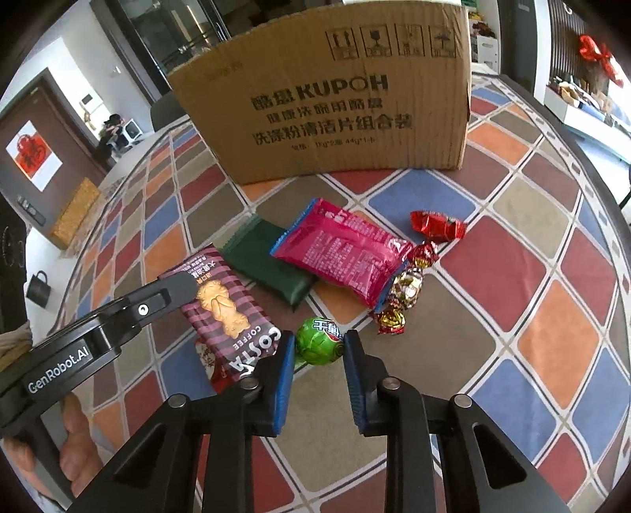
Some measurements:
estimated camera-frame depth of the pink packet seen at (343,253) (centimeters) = 15
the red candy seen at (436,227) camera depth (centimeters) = 15
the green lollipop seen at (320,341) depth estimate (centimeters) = 11
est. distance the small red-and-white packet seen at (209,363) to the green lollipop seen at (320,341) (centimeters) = 8
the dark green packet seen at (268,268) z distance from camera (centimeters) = 17
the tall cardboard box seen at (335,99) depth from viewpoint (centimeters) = 14
